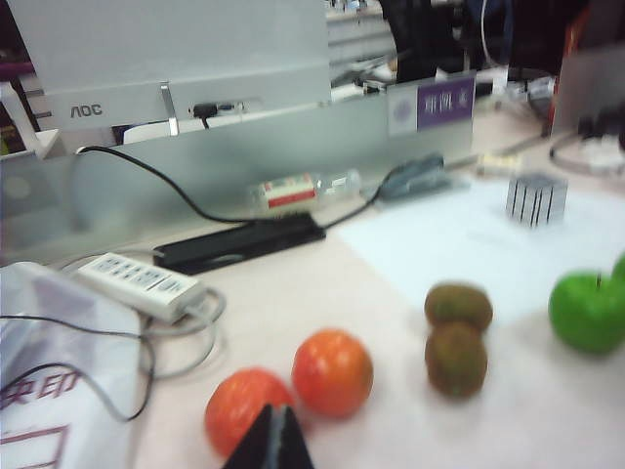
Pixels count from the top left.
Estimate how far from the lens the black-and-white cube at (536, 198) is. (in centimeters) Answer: 64.8 centimeters.
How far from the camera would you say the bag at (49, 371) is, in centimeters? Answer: 46.0 centimeters.
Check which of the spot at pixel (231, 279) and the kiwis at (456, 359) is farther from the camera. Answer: The spot at pixel (231, 279).
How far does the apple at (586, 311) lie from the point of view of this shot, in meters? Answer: 0.429 meters.
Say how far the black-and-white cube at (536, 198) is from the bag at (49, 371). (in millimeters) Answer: 653 millimeters.
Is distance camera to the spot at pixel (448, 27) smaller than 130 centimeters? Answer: No.
